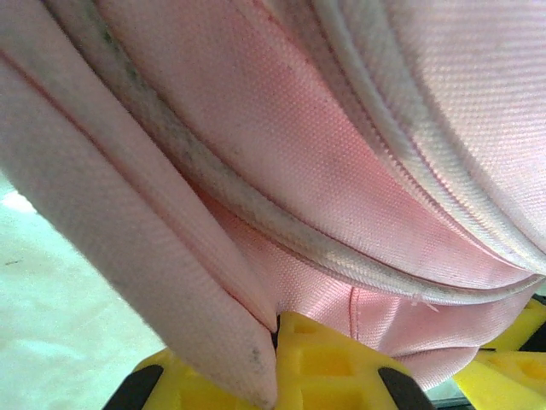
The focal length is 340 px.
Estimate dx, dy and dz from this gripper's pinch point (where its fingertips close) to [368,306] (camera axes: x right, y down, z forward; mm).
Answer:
(30, -4, 8)

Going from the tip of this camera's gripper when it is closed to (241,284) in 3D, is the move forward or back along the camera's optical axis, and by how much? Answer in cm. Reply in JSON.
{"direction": "back", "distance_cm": 2.5}

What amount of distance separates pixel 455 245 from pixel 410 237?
18mm

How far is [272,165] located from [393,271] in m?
0.046

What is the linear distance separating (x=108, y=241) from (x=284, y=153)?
4.0 cm

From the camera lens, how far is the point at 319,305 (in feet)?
0.305

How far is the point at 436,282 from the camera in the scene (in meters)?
0.102

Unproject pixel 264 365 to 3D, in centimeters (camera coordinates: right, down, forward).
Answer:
(-0.1, 2.9, 6.3)

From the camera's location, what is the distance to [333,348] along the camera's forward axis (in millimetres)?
72

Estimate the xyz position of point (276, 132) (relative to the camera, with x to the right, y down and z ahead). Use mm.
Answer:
(2, -16, 73)

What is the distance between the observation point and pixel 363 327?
4.10 inches

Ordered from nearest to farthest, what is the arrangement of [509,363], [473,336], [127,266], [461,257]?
[127,266] → [461,257] → [473,336] → [509,363]

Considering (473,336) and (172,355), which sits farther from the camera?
(473,336)

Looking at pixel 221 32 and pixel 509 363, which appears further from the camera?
pixel 509 363

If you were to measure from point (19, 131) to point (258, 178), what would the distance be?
0.044 meters

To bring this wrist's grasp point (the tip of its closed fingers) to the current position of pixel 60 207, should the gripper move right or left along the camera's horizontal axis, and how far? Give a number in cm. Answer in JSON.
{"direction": "left", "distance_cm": 3.4}

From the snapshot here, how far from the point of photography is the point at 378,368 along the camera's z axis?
6.4 centimetres

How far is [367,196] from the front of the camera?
0.271 feet

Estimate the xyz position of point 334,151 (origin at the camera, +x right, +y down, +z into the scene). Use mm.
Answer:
(15, -13, 76)

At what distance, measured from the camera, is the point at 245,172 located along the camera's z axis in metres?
0.075

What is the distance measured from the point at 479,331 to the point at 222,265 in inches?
4.30

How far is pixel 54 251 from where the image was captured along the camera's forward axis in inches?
5.14

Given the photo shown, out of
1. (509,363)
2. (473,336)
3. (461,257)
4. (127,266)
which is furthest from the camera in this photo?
(509,363)

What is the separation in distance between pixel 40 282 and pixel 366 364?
0.130 m

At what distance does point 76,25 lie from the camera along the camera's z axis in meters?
0.062

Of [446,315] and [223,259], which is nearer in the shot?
[223,259]

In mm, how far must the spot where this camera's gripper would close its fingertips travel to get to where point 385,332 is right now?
41
